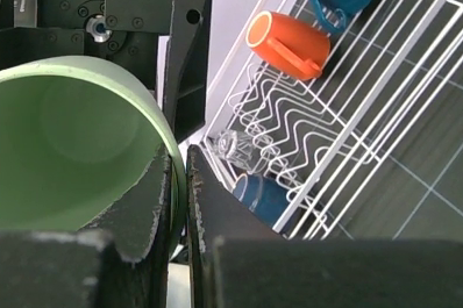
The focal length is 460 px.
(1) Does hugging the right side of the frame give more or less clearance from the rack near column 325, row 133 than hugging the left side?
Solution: Less
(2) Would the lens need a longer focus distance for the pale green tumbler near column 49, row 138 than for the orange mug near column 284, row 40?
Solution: No
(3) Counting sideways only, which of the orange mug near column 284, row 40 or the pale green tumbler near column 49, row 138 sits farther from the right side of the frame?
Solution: The pale green tumbler
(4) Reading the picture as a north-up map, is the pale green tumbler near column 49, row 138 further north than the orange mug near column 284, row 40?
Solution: No
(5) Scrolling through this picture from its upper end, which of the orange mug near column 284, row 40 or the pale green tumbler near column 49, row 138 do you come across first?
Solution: The orange mug
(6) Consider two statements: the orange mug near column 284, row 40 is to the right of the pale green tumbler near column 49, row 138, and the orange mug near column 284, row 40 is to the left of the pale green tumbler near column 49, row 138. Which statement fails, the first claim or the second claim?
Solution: The second claim
